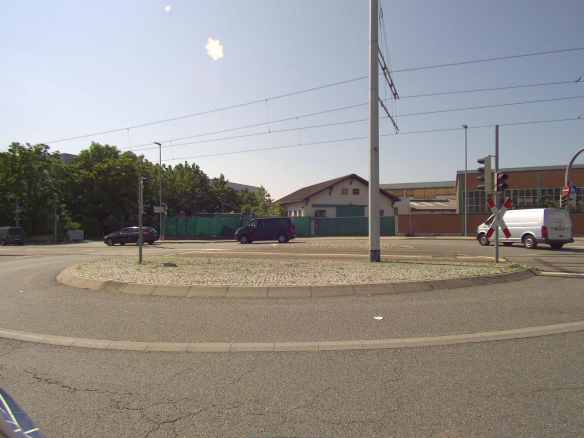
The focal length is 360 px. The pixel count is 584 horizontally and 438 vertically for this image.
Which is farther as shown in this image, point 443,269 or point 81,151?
point 81,151

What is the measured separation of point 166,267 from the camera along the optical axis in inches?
407

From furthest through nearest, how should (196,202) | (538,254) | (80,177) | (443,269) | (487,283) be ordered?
(196,202) > (80,177) > (538,254) > (443,269) > (487,283)

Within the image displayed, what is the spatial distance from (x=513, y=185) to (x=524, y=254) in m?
19.4

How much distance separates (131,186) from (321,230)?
25269 millimetres

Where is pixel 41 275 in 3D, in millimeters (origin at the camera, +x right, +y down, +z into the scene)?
(-7163, 1564, 10376)

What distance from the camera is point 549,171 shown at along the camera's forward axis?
30.6m

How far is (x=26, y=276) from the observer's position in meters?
10.3

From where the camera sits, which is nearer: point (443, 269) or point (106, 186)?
point (443, 269)

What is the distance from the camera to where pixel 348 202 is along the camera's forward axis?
4761 cm

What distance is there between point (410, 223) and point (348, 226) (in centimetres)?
605

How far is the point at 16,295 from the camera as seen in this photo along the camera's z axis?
23.9 ft

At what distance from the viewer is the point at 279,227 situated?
90.6 ft

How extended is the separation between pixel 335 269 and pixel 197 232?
2744 centimetres

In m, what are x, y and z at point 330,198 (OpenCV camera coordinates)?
(4.91, -2.58, 46.91)

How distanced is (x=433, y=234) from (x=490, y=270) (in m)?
25.5

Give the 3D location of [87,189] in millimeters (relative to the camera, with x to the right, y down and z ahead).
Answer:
(-25377, -3485, 45038)

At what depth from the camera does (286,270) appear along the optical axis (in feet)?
29.4

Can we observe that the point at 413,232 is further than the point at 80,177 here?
No

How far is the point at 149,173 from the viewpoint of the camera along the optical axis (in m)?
50.5

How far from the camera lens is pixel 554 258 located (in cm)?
1352

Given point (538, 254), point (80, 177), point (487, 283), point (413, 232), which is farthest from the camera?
point (80, 177)

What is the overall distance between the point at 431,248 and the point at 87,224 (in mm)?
39350
